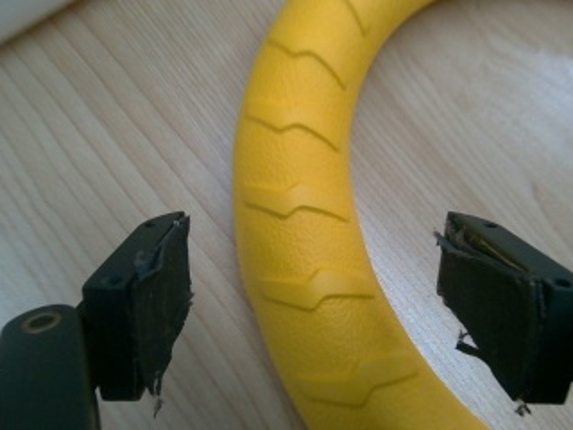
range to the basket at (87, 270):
not in this picture
